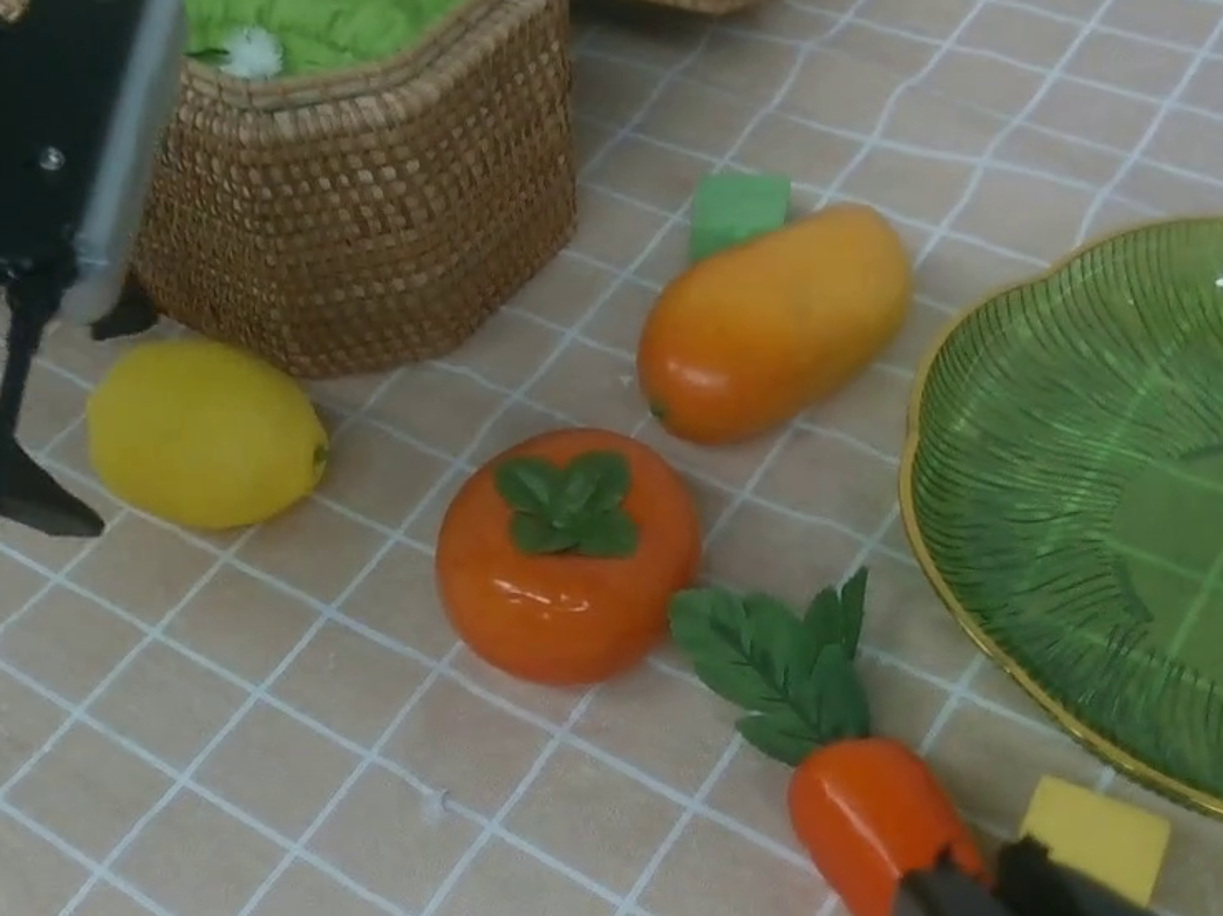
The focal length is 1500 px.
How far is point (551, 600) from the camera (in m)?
0.456
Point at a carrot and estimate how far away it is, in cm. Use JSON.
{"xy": [877, 827], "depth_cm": 41.0}
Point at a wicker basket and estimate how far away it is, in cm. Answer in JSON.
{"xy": [362, 189], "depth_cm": 50.8}
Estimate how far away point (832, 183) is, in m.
0.630
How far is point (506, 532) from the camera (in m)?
0.465
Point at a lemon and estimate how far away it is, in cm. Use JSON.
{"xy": [207, 438], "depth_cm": 51.3}
